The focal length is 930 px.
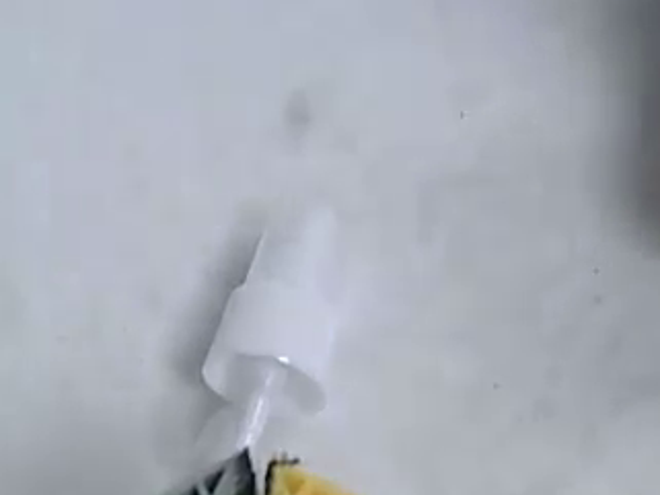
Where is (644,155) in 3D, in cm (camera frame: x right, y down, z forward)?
(6.9, -2.0, 20.7)

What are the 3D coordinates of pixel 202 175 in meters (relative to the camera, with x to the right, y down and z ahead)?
(-0.028, -0.016, 0.205)

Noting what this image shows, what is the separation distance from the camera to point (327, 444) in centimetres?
17.1

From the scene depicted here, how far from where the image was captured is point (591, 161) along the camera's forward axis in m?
0.207

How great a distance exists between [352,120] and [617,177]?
59 millimetres

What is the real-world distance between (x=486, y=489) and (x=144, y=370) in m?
0.069

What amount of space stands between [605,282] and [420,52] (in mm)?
72

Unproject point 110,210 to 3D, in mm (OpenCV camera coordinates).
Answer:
(-47, -8, 200)

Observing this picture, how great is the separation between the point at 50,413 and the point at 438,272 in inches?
3.23

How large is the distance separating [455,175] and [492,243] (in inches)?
0.74

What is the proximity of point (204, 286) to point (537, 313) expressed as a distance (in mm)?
68

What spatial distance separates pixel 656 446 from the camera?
170 mm

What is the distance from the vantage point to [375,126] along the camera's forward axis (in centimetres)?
21.2

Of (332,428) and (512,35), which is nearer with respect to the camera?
(332,428)

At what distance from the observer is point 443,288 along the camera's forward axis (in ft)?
0.621

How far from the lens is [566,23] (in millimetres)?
229

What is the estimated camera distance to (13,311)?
7.37 inches

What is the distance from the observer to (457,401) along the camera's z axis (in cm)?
17.5

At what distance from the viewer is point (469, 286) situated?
18.9 cm
